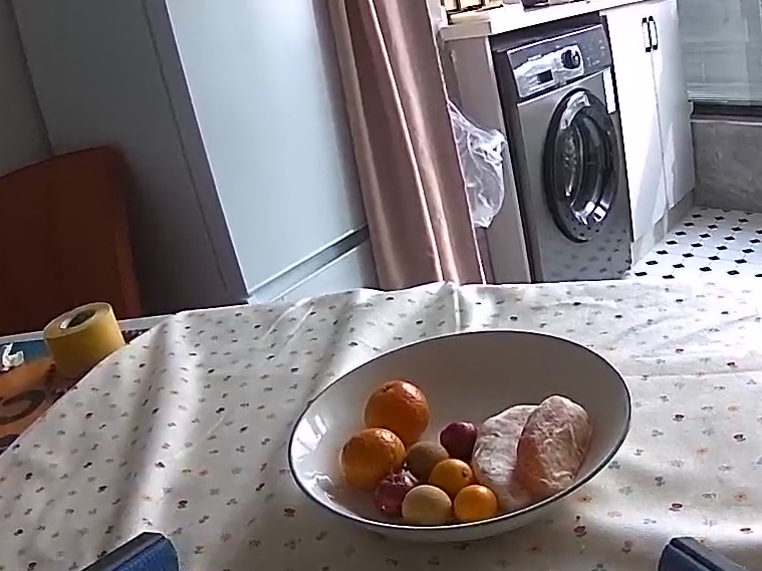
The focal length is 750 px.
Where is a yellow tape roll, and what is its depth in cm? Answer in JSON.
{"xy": [82, 339], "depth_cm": 70.3}
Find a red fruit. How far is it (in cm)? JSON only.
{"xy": [456, 440], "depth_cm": 45.3}
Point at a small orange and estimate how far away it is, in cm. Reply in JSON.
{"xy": [395, 407], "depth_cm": 47.5}
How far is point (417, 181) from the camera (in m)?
1.43
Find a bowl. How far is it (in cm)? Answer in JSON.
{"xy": [473, 375], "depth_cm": 51.9}
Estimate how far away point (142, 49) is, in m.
1.11
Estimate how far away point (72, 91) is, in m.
1.28
